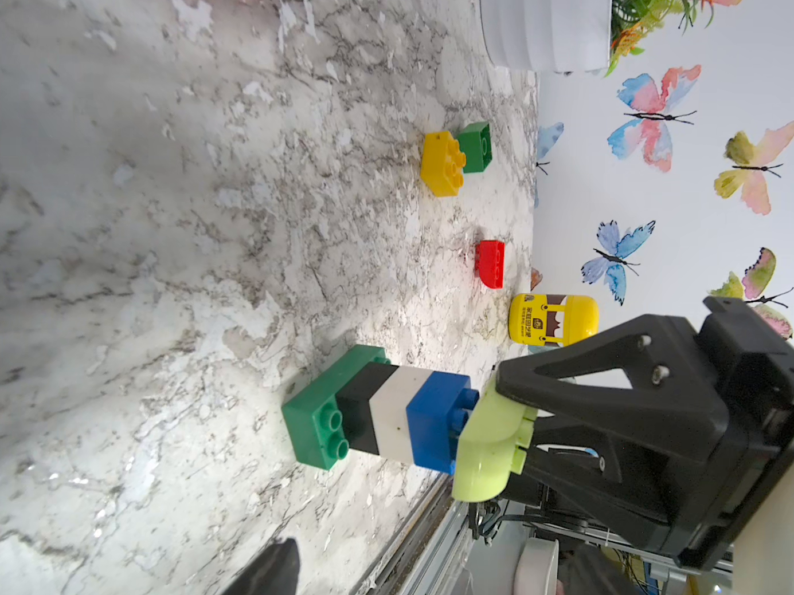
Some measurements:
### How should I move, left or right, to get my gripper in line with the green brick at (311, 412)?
Left.

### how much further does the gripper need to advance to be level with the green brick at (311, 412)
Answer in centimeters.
7.8 centimeters.

